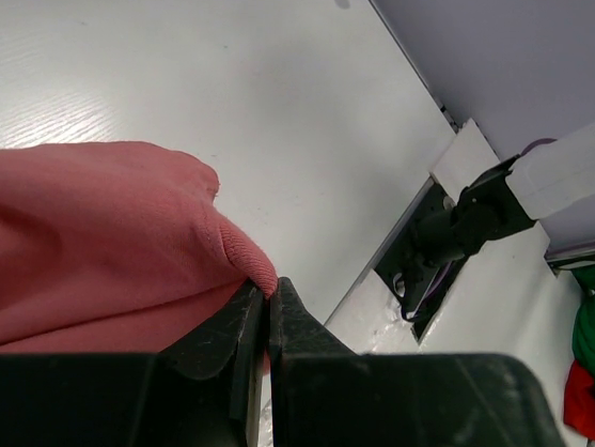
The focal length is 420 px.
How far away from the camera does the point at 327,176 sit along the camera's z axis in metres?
0.483

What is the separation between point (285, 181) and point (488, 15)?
1.436 ft

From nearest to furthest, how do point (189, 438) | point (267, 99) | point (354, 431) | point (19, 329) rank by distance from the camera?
point (354, 431) → point (189, 438) → point (19, 329) → point (267, 99)

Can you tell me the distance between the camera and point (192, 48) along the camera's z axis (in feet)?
1.372

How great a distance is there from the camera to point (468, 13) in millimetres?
643

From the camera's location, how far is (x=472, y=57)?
674 mm

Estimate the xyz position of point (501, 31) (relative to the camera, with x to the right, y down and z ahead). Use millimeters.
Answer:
(303, -284, 634)

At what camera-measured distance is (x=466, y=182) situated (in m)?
0.656

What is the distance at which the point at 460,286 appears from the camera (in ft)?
1.914

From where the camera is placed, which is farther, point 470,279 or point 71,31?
point 470,279

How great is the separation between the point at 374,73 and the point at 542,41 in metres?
0.247

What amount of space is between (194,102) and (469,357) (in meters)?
0.405

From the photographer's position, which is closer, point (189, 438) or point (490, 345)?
point (189, 438)

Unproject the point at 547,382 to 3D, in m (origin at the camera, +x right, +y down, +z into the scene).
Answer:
(0.393, 0.250, 0.655)

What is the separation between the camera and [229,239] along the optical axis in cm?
13.6

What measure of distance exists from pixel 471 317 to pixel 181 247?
0.527 metres

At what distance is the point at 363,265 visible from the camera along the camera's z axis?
48.0 cm

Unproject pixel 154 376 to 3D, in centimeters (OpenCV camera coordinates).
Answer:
(-1.3, 1.4, 3.7)

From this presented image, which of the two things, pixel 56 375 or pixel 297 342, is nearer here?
pixel 56 375

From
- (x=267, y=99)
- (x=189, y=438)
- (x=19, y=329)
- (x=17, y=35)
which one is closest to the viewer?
(x=189, y=438)

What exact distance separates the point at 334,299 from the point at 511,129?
0.476 meters

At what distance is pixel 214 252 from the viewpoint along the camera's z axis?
13.8 centimetres

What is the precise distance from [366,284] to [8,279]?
0.356m
